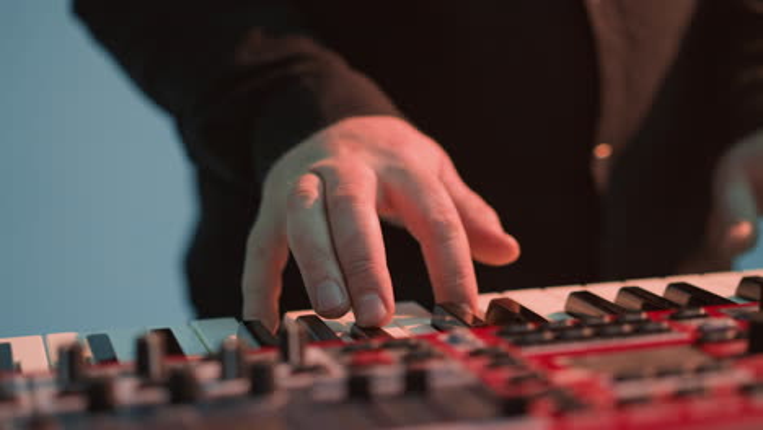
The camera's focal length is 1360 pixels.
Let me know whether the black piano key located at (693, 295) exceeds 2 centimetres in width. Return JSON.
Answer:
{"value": false}
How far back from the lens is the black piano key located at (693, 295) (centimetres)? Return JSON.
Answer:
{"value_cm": 62.1}
